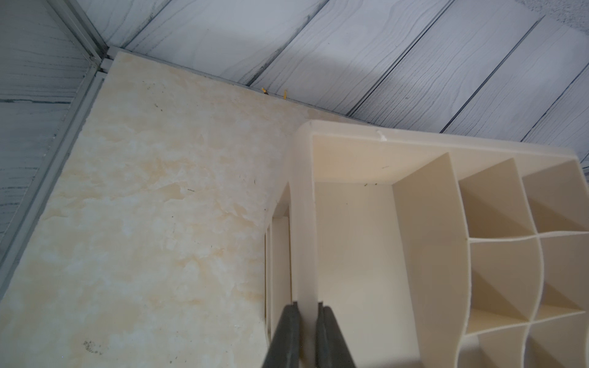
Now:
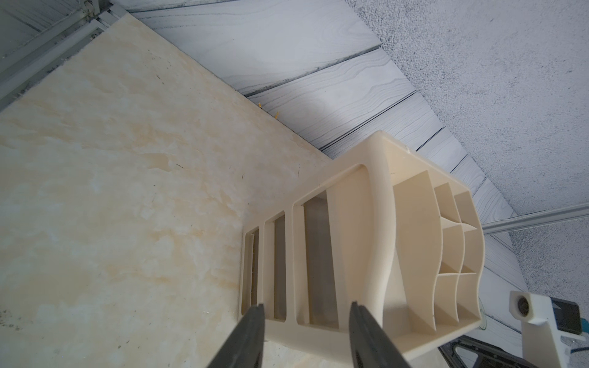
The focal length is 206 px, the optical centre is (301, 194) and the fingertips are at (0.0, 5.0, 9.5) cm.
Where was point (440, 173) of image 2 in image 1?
[477, 150]
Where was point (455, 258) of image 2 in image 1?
[523, 296]
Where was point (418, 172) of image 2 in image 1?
[431, 159]
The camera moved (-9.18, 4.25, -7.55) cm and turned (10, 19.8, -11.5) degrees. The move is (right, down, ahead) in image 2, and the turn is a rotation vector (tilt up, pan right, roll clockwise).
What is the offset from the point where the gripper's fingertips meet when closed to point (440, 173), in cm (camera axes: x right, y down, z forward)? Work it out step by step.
Match in image 1: (477, 150)
Lens distortion: small
With the camera's turn undone = (477, 150) rotated by (-10, -19.8, 11.5) degrees = (379, 214)
Disparity in x = 379 − 440 = -61 px
Pixels from centre = 379 − 301 = 78 px
Depth = (focal length × move right − pixels from centre × move ahead) / disparity = (206 × (-9.18) − 78 × (-7.55)) / (-61) = (-1891.08 − (-588.9)) / (-61) = -1302.18 / (-61) = 21.3 cm
Right of the camera = (x − centre x) × depth / focal length = (440 − 301) × 21.3 / 206 = 14.4 cm
Down from the camera = (y − centre y) × depth / focal length = (173 − 194) × 21.3 / 206 = -2.2 cm
From the fingertips = (right, down, depth) − fingertips = (14.4, -2.2, 21.3) − (0.0, 5.0, 9.5) = (14.4, -7.2, 11.8) cm
Would closing now pinch that exact spot? no
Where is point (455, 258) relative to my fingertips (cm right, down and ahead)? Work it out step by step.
Match in image 1: (523, 296)
Lens distortion: small
With the camera's turn undone = (523, 296) rotated by (-10, -19.8, 11.5) degrees = (400, 345)
Disparity in y = 345 − 258 = 87 px
Pixels from centre = 345 − 194 = 151 px
Depth = (focal length × move down − pixels from centre × move ahead) / disparity = (206 × 4.25 − 151 × (-7.55)) / 87 = (875.5 − (-1140.05)) / 87 = 2015.55 / 87 = 23.2 cm
Right of the camera ≈ 17.3 cm
Down from the camera ≈ 6.7 cm
From the fingertips = (right, down, depth) − fingertips = (17.3, 6.7, 23.2) − (0.0, 5.0, 9.5) = (17.3, 1.7, 13.7) cm
Would closing now pinch that exact spot? no
